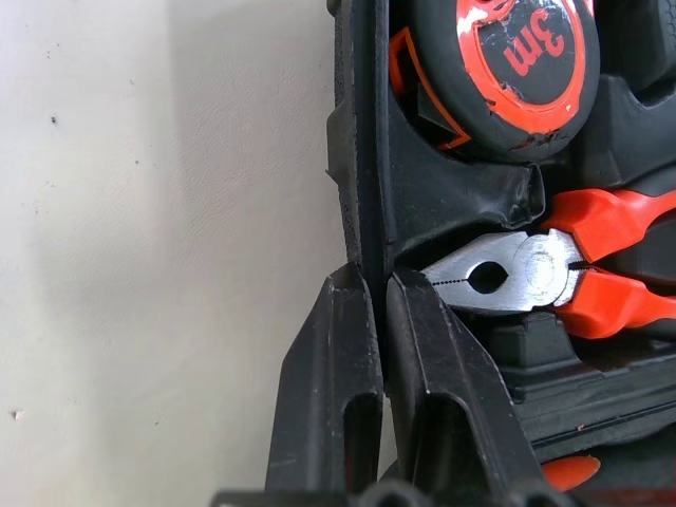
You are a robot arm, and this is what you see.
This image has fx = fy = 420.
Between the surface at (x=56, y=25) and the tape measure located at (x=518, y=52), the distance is 11.2 centimeters.
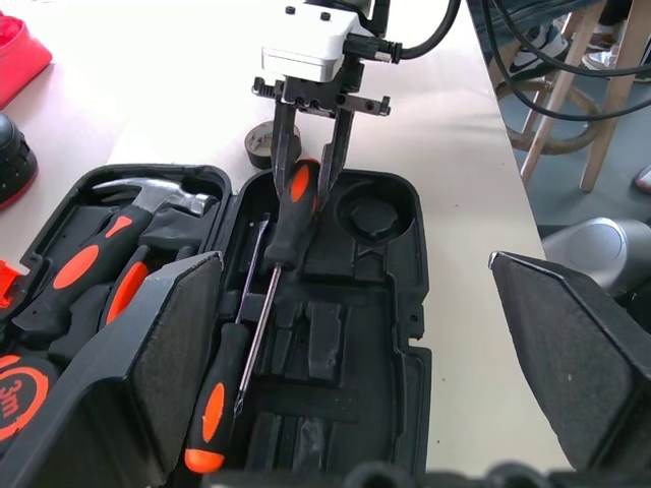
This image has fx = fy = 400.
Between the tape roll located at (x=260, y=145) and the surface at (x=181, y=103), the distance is 11.9 centimeters.
